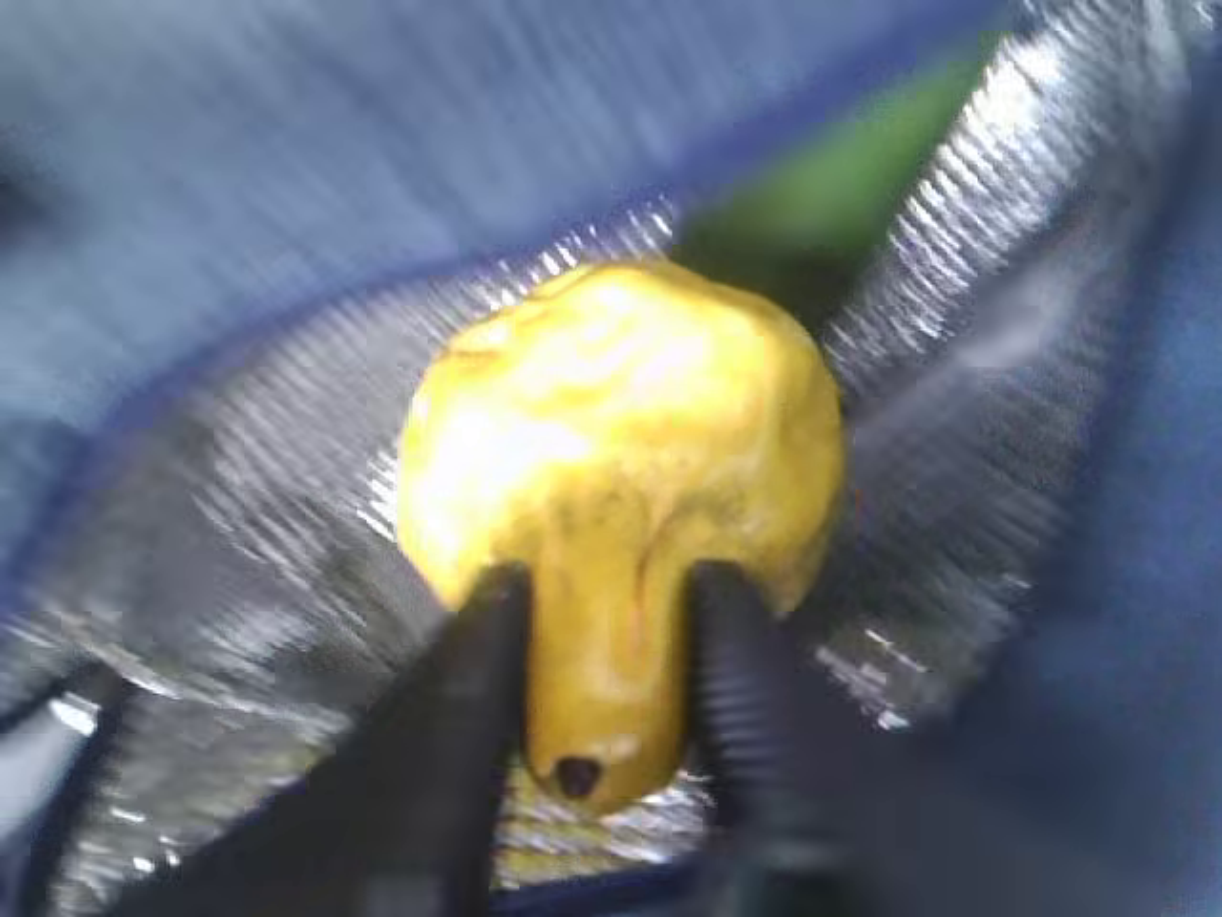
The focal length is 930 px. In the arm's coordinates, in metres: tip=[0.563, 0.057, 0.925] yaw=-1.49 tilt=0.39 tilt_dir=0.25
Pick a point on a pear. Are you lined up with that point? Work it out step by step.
Pear: at (621, 461)
Where the gripper would land: (606, 620)
Gap right in the image ≈ 0.003 m
Gap up in the image ≈ 0.021 m
Image right, in the arm's axes = (cos(yaw), sin(yaw)) = (cos(-1.49), sin(-1.49)) = (0.081, -0.997)
Image up, in the arm's axes = (-sin(yaw), cos(yaw)) = (0.997, 0.081)
Move = gap right · image right + gap up · image up = 0.003 · (0.081, -0.997) + 0.021 · (0.997, 0.081) = (0.021, -0.001) m
Goal = tip + move = (0.563, 0.057) + (0.021, -0.001) = (0.584, 0.056) m
Length of the move = √(0.021² + (-0.001)²) = 0.021 m
Lined up (within 0.02 m)? 0.021 ≥ 0.02, so no
